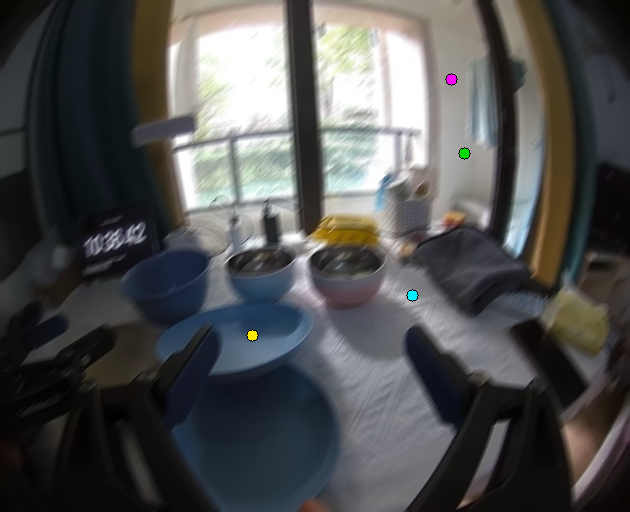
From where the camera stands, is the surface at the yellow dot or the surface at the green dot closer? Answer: The surface at the yellow dot is the nearer one.
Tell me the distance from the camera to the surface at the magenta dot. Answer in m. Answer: 1.533 meters or so.
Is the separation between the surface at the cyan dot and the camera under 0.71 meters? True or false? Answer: true
